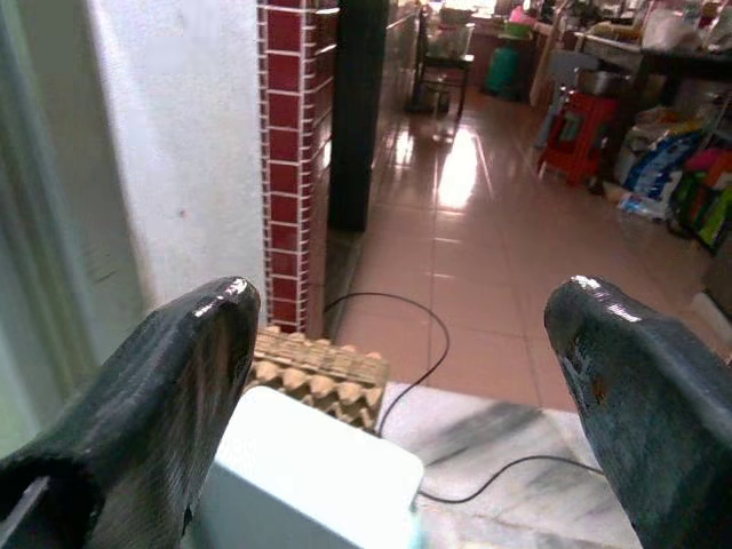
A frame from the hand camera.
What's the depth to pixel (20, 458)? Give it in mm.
54 millimetres
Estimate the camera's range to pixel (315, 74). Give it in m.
0.627 metres
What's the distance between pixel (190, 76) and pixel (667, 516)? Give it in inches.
28.8 inches
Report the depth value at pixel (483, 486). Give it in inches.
36.6 inches
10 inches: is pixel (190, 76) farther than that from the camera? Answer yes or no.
yes
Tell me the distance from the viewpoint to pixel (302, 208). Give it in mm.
721 millimetres
